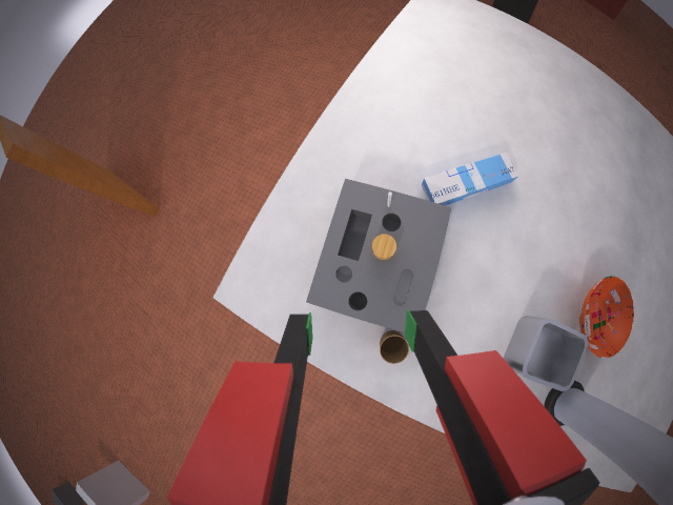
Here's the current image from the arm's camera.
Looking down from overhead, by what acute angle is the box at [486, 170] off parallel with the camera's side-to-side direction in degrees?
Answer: 19
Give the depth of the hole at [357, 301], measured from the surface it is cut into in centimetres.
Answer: 3.8
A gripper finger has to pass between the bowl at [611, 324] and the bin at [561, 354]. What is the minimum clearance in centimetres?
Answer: 1.2
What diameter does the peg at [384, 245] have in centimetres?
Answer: 3.2
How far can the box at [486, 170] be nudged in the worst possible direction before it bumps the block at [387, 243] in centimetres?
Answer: 0.7
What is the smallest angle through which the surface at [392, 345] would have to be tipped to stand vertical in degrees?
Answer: 89
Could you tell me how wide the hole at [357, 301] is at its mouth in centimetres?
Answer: 2.6
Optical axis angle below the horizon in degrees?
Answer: 79
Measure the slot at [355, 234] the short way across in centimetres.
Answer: 3.1
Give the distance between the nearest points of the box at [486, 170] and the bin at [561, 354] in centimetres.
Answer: 22.4
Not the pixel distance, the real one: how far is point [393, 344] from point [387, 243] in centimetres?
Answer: 16.8
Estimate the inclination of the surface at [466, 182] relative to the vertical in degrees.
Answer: 90
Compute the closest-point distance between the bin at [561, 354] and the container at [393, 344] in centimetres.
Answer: 17.7
